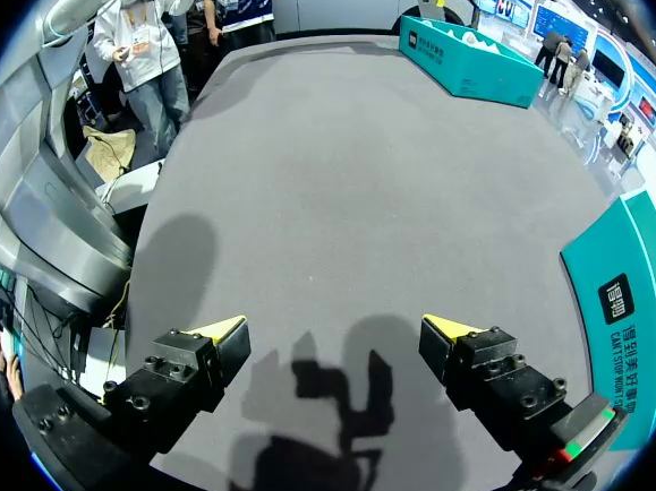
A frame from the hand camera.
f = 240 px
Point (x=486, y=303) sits 0.22 meters from the camera.
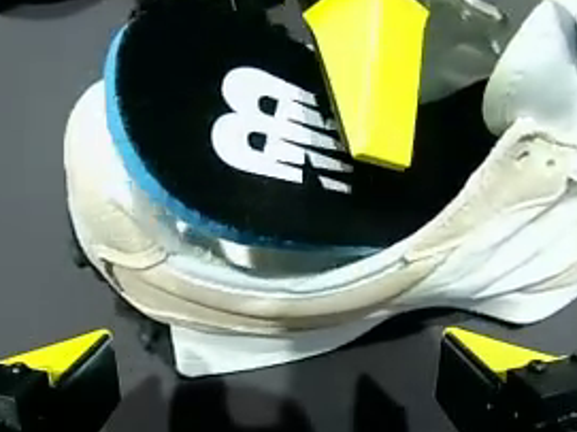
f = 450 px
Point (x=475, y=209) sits 0.11 meters from the camera.
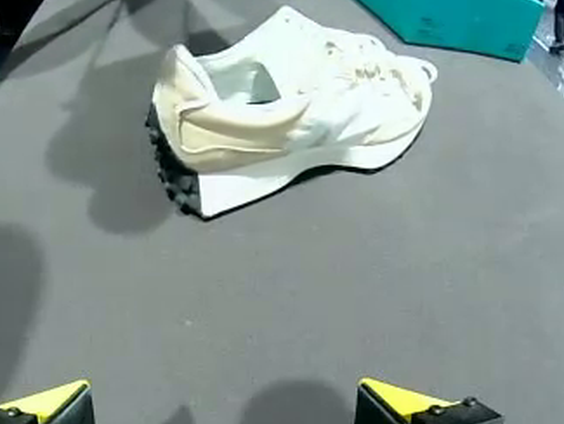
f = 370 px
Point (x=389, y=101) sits 0.30 meters from the camera.
